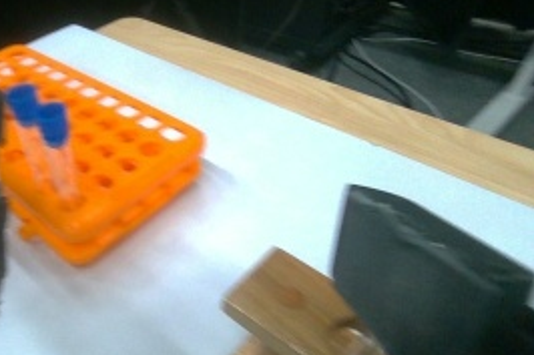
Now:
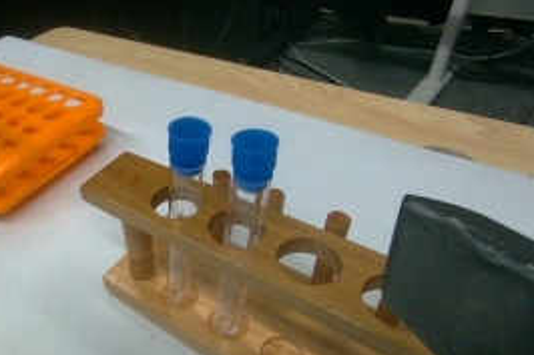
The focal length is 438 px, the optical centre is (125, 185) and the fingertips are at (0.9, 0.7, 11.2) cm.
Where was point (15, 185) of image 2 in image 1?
[102, 231]
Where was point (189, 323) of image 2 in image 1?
out of view
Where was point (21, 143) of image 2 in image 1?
[114, 183]
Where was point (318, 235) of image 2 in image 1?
out of view
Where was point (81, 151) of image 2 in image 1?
[174, 190]
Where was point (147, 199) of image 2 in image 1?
[322, 337]
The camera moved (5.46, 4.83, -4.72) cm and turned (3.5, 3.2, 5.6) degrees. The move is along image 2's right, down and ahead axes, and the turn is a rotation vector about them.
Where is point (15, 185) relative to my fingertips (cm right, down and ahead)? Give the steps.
Same point in image 1: (102, 231)
Lens distortion: small
Without the rotation = (102, 231) rotated by (-3.5, -3.2, -5.6) degrees = (83, 262)
Parallax in y = 262 - 185 = 77 px
Pixels from centre = 262 - 185 = 77 px
Depth = (focal length * move down - pixels from centre * move ahead) / parallax = (438 * 4.83 - 77 * (-4.72)) / 77 = (2115.54 - (-363.44)) / 77 = 2478.98 / 77 = 32.2 cm
Right of the camera = (x - centre x) * depth / focal length = (15 - 125) * 32.2 / 438 = -8.1 cm
Down from the camera = (y - centre y) * depth / focal length = (185 - 185) * 32.2 / 438 = 0.0 cm
From the fingertips = (right, down, depth) - fingertips = (-8.1, 0.0, 32.2) - (0.9, 0.7, 11.2) = (-9.0, -0.7, 21.0) cm
Would closing now pinch that exact spot? no
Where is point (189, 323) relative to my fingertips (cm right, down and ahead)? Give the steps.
Same point in image 1: out of view, so can't triangulate
Depth ~ 22.5 cm
Right of the camera = (x - centre x) * depth / focal length = (189 - 125) * 22.5 / 438 = 3.3 cm
Down from the camera = (y - centre y) * depth / focal length = (323 - 185) * 22.5 / 438 = 7.1 cm
From the fingertips = (right, down, depth) - fingertips = (3.3, 7.1, 22.5) - (0.9, 0.7, 11.2) = (2.4, 6.4, 11.3) cm
Would closing now pinch that exact spot? no
